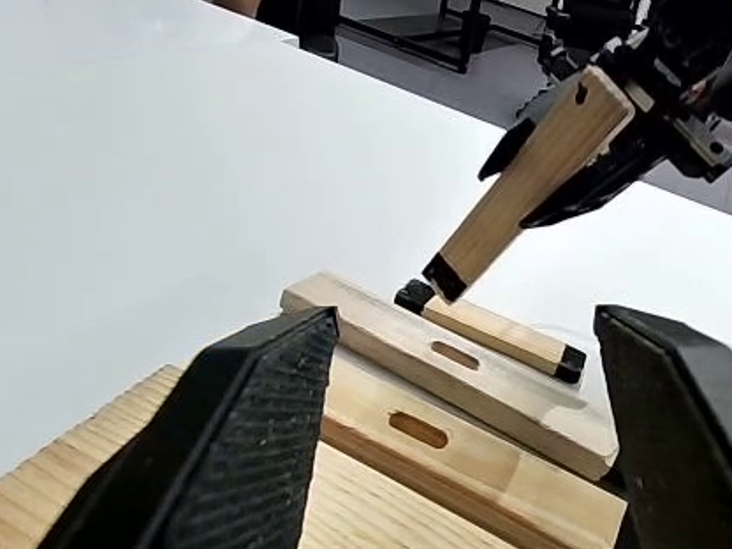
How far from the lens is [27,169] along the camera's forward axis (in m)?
0.446

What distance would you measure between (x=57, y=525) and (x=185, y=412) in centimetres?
1.5

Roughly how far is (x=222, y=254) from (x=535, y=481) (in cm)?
26.0

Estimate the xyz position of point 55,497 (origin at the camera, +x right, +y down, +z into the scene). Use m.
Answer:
(-0.109, 0.080, 0.210)

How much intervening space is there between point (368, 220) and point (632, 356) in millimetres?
393

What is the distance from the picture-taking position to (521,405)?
0.273 meters

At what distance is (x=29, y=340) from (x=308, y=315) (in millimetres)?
273

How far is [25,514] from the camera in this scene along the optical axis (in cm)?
20.4

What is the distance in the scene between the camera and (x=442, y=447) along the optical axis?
0.252 m

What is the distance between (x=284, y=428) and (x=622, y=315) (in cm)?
5.6

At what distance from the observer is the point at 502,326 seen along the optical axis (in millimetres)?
339

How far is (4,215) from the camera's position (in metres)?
0.395

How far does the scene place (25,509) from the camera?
205 mm

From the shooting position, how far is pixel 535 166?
0.241 m

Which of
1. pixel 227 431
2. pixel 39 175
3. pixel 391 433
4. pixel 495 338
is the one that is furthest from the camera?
pixel 39 175

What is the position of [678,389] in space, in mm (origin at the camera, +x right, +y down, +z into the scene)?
(38, 14, 61)

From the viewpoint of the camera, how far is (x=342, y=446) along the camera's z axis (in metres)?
0.256

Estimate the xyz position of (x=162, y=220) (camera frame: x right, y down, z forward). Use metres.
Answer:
(-0.144, -0.038, 0.416)

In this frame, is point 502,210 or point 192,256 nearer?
point 502,210

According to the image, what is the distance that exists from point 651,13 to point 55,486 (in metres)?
0.294

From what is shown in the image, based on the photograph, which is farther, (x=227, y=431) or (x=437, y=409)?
(x=437, y=409)

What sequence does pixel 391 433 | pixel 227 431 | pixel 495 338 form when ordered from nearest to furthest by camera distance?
1. pixel 227 431
2. pixel 391 433
3. pixel 495 338
